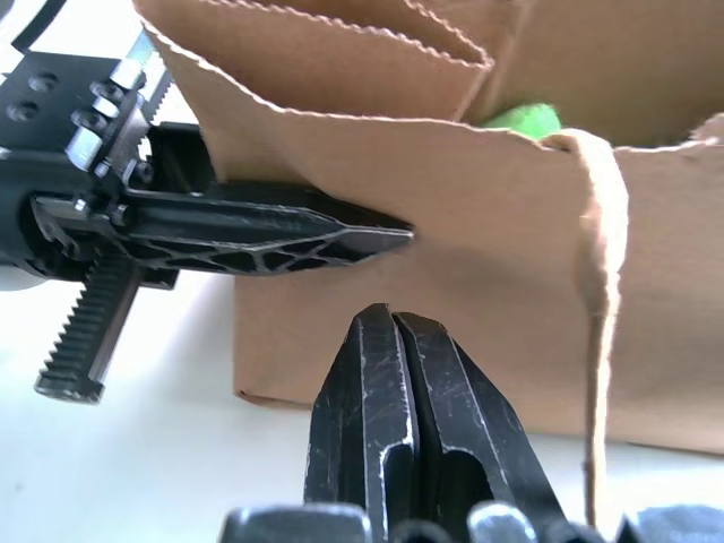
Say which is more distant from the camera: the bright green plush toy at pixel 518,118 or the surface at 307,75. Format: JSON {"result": "bright green plush toy at pixel 518,118"}
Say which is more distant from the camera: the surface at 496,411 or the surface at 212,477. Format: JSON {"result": "surface at 212,477"}
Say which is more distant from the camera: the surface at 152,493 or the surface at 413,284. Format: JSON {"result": "surface at 152,493"}
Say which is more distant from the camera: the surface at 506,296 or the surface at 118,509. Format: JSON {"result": "surface at 118,509"}
